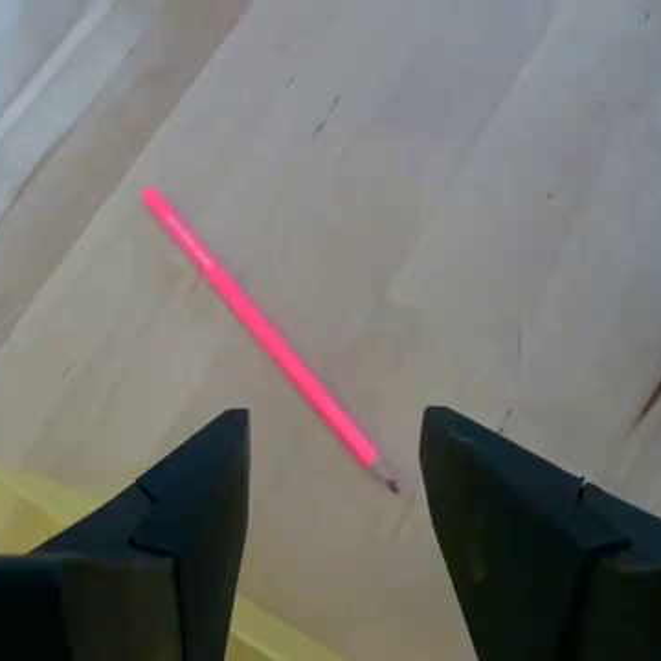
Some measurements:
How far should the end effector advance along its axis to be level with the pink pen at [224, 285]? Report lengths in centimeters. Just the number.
14.5
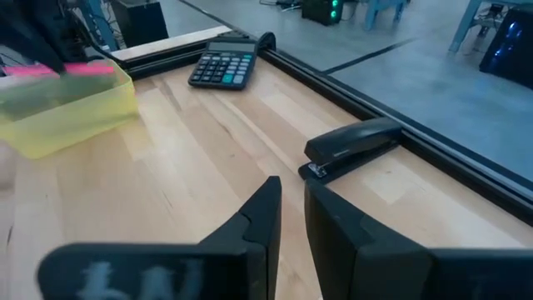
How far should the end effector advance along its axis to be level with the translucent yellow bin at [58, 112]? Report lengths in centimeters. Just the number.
28.0
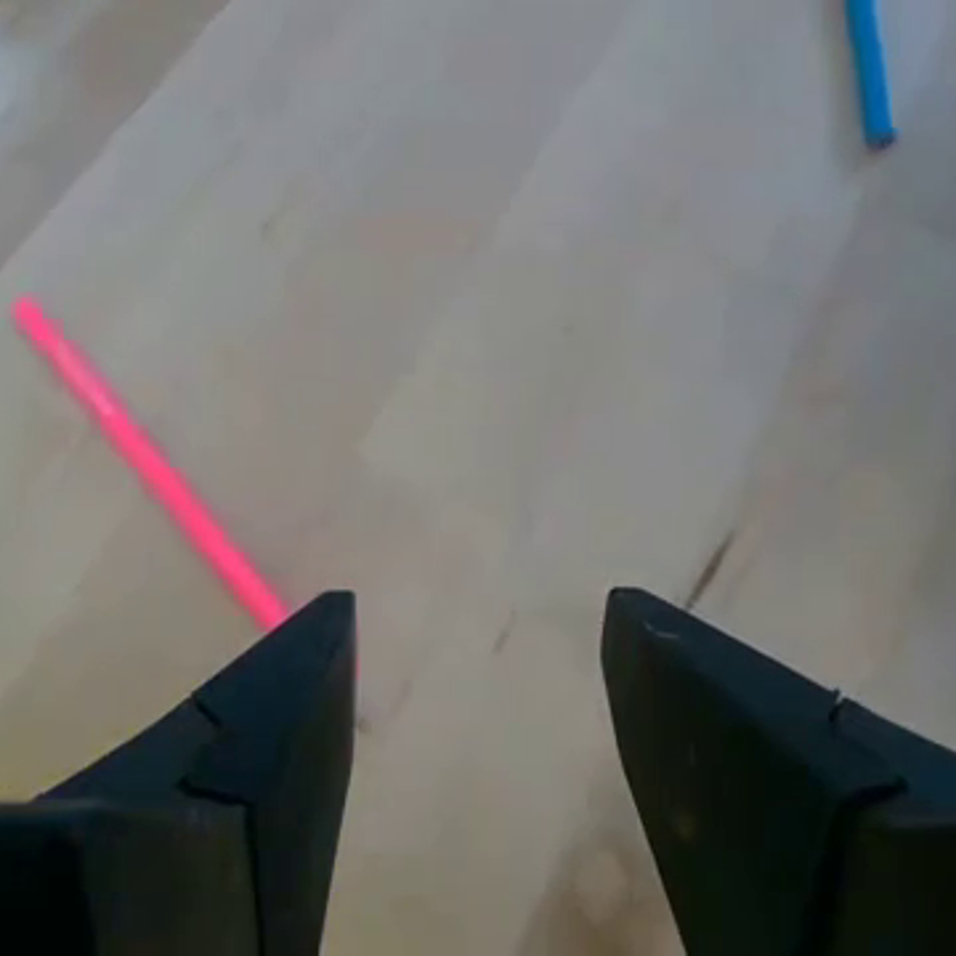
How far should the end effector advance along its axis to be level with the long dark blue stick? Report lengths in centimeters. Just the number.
21.3
